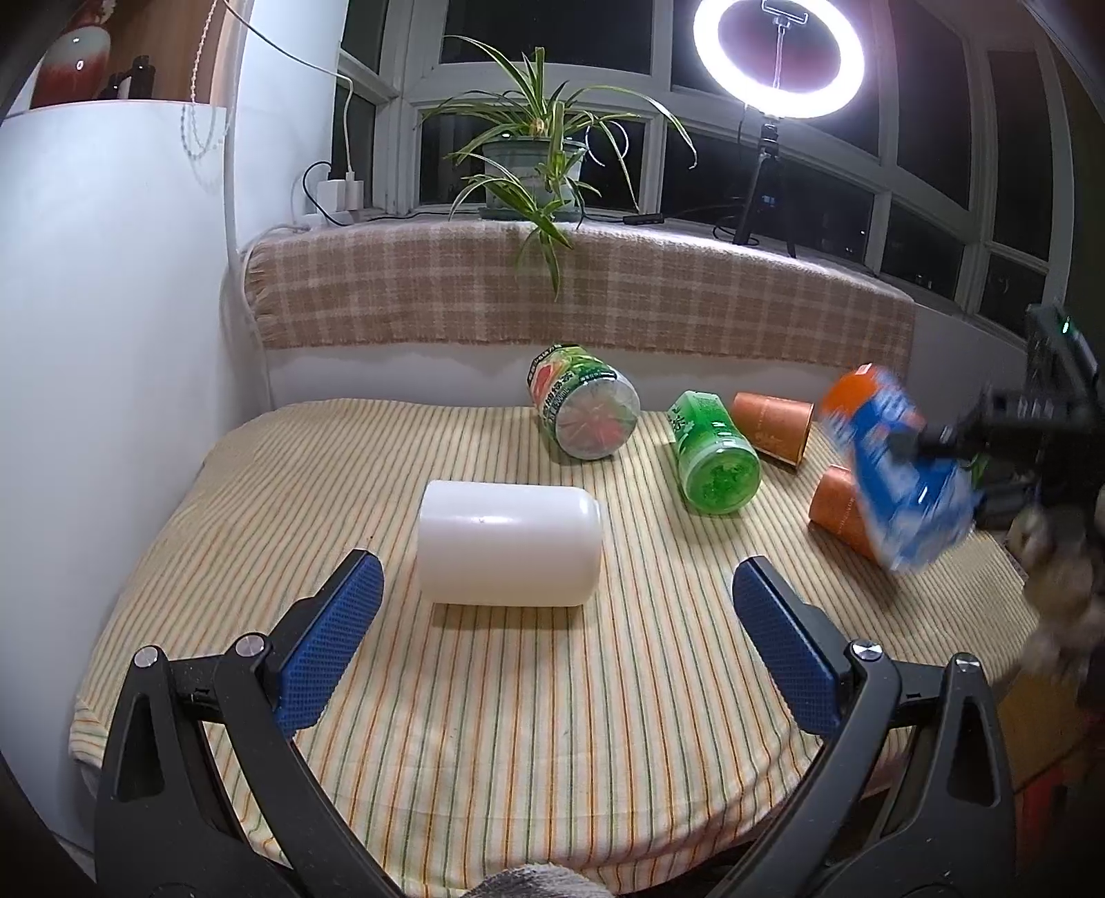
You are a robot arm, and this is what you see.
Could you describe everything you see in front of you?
I see a striped cloth with a white container, a green bottle, a bottle with a colourful label and two orange-brown cups lying on it. On the right, another gripper is holding a blurry blue and orange container. Behind them, a leafy potted plant and a lit ring light stand on a windowsill in front of dark windows.
Check which of the red-and-green label seen at (x=561, y=378) and the striped cloth seen at (x=484, y=726) is farther from the camera.
red-and-green label
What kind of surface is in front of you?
A table covered with a cloth
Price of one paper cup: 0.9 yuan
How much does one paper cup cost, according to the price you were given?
One paper cup costs 0.9 yuan.
Give me a length estimate for the white jar seen at (x=510, y=544). Answer in mm.
96
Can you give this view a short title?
Bottles and Cups by a Night Window
Give me the width of the white jar seen at (x=510, y=544), please. Answer in mm.
68
